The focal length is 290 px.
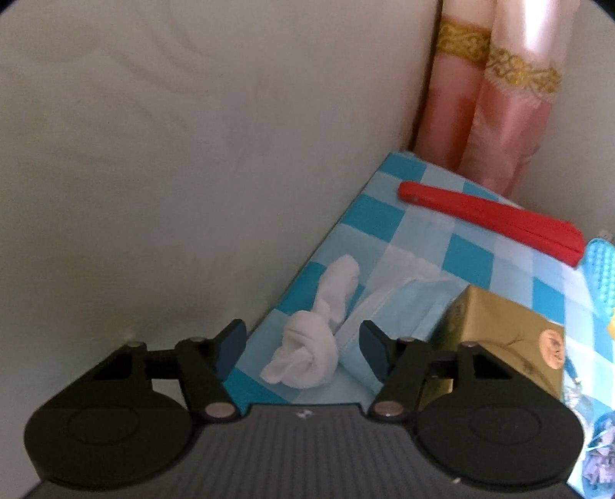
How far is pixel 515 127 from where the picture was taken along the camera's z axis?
29.9cm

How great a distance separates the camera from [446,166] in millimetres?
476

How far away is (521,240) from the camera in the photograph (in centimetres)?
27.3

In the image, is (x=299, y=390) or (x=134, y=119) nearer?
(x=134, y=119)

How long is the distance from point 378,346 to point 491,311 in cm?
10.1

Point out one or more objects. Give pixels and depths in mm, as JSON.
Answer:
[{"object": "knotted white sock", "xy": [308, 357], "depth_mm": 166}]

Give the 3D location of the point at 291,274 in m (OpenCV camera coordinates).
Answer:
(-0.011, 0.014, 0.236)

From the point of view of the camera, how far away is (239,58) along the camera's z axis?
8.6 centimetres

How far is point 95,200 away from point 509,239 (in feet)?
1.226

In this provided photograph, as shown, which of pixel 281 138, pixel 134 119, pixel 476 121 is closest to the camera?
pixel 134 119

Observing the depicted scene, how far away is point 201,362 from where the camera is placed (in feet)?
0.267

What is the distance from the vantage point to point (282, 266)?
0.212m

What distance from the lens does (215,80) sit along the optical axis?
82 millimetres

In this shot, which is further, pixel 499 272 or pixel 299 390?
pixel 499 272

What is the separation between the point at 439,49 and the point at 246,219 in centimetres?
45.3

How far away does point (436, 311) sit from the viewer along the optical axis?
176mm

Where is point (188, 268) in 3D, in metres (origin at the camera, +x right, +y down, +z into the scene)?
(-0.051, 0.005, 0.119)

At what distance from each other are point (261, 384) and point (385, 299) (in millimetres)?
106
